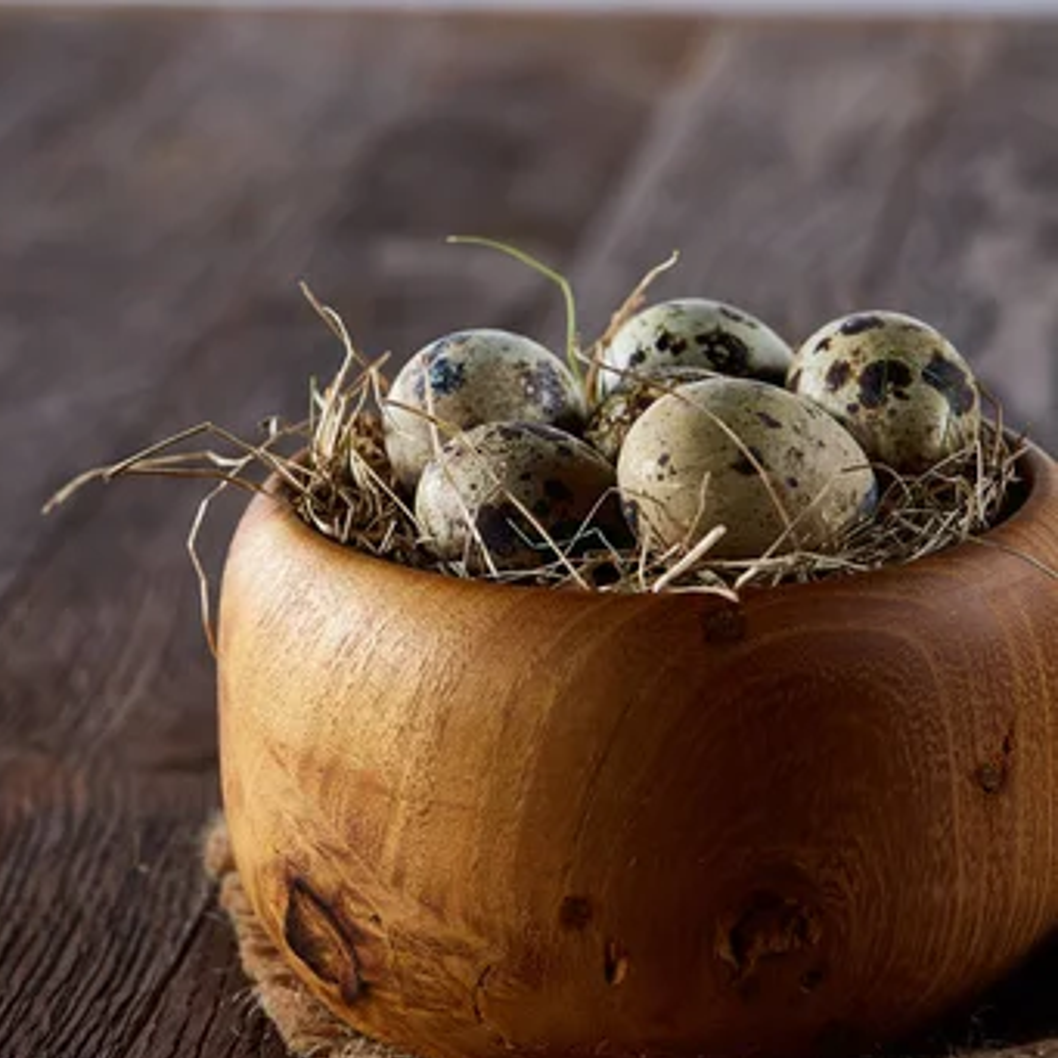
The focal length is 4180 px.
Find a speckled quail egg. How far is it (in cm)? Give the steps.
Position in the image: (743, 470)
Edges: (618, 457), (876, 485)
Size in pixels = sqrt((876 - 618)^2 + (485 - 457)^2) = 260 px
Physical size: about 3.1 cm
Distance = focal length * physical size / size in pixels = 4180 * 3.1 / 260 = 49.8 cm
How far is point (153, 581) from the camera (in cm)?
72.0
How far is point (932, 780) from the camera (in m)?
0.494
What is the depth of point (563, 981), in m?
0.504
